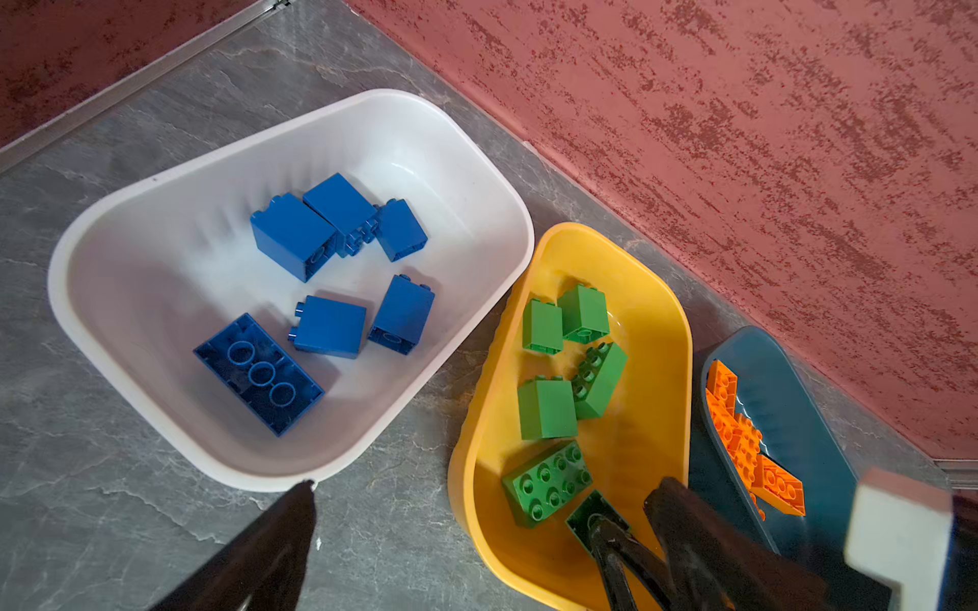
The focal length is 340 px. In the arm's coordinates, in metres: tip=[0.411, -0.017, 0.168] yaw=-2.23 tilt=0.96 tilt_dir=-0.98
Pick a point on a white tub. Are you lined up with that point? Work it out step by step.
White tub: at (133, 212)
Going straight down, the gripper lands at: (382, 485)
Gap right in the image: about -0.142 m
Gap up in the image: about 0.115 m
Image right, in the arm's axes = (cos(yaw), sin(yaw)) = (cos(-2.23), sin(-2.23)) = (-0.612, -0.790)
Image up, in the arm's axes = (-sin(yaw), cos(yaw)) = (0.790, -0.612)
Move = gap right * image right + gap up * image up = -0.142 * (-0.612, -0.790) + 0.115 * (0.790, -0.612) = (0.178, 0.042) m
New position = tip + move = (0.411, -0.017) + (0.178, 0.042) = (0.589, 0.025) m
Length of the move = sqrt(0.178^2 + 0.042^2) = 0.183 m
Lined up (within 0.02 m)? 0.183 >= 0.02, so no
